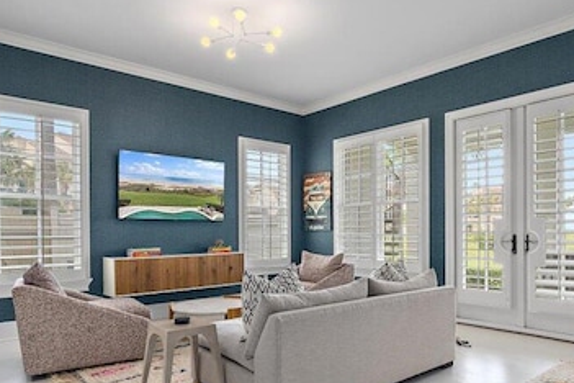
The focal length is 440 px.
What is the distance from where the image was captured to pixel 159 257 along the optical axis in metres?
5.19

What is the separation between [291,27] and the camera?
459 cm

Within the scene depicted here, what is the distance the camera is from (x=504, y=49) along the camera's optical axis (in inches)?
197

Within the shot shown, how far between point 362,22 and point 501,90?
1.81 meters

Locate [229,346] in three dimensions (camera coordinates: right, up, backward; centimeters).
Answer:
(-37, -100, -273)

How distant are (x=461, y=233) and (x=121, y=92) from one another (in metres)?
4.46

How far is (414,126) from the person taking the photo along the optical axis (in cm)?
581

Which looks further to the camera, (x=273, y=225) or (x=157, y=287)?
(x=273, y=225)

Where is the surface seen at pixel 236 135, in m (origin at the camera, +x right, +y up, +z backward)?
(-0.75, 0.80, -6.55)

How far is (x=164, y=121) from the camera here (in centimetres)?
582

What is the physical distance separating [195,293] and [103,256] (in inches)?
51.4

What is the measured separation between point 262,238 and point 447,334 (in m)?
3.72

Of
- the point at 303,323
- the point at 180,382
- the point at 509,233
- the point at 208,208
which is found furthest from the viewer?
the point at 208,208

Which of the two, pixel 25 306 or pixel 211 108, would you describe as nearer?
pixel 25 306

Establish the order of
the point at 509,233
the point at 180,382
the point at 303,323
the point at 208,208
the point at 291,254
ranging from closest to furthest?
the point at 303,323, the point at 180,382, the point at 509,233, the point at 208,208, the point at 291,254

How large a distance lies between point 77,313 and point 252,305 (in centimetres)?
161

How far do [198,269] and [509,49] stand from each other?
14.5 ft

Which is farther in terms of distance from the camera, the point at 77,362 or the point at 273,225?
the point at 273,225

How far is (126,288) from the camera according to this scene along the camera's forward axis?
193 inches

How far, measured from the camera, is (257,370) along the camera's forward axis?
8.02 feet

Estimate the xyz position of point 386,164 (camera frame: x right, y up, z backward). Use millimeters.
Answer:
(1391, 349, -6160)

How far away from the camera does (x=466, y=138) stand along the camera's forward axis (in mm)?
5266

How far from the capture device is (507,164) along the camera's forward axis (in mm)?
4828
